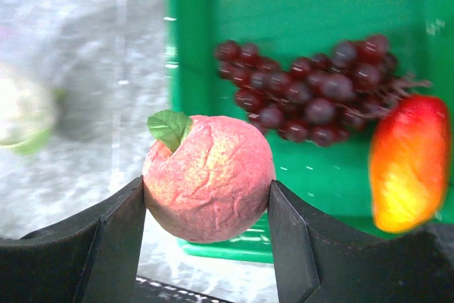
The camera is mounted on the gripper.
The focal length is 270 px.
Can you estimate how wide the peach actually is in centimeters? 6.3
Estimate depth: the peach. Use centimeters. 12.1
